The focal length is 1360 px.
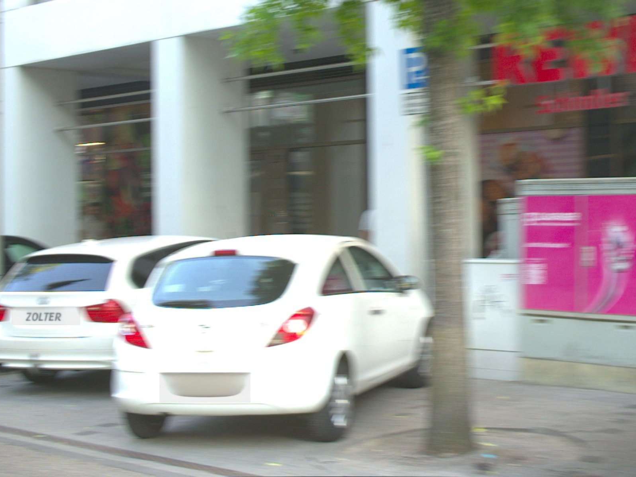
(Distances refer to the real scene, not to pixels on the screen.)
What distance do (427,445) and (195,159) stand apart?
797 cm

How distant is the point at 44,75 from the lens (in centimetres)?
2032

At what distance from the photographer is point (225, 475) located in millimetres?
9017

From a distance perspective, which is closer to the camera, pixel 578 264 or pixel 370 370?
pixel 370 370

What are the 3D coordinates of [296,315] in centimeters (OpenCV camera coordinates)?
(-15, 53, 957)

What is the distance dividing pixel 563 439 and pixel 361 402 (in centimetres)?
149

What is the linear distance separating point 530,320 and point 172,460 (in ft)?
13.5

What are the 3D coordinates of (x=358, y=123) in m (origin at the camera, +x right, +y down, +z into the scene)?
(0.73, -2.04, 24.45)

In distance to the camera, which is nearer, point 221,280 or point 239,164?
point 221,280

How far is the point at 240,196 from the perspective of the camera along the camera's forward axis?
57.9 feet

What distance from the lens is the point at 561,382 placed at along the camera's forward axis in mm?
11940

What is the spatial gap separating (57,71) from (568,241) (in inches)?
427

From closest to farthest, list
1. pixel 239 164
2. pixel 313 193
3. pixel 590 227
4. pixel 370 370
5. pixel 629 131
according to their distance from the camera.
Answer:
pixel 370 370 → pixel 590 227 → pixel 629 131 → pixel 239 164 → pixel 313 193

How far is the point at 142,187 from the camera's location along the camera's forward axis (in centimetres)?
2470

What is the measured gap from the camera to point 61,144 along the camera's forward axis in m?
20.6

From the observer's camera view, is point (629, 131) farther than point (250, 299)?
Yes

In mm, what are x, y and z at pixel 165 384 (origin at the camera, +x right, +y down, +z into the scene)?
(-1088, 1033, 9727)

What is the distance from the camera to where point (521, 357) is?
12.3 m

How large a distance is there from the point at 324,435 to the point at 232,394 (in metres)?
0.84

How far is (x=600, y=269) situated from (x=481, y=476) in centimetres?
332

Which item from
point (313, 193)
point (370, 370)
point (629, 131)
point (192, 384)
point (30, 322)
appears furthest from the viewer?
point (313, 193)

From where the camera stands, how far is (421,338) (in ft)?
38.2

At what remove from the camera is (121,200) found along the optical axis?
2505 cm
